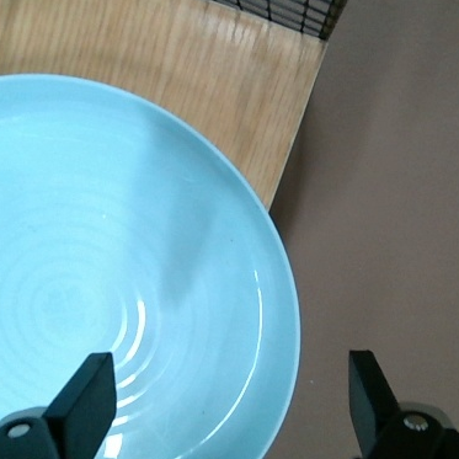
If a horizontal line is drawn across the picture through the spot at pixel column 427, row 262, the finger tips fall below it.
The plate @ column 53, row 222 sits 8 centimeters from the gripper's fingertips.
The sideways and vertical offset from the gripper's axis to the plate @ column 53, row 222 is 7 centimeters to the left and 5 centimeters up.
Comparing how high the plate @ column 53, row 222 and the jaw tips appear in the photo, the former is higher.
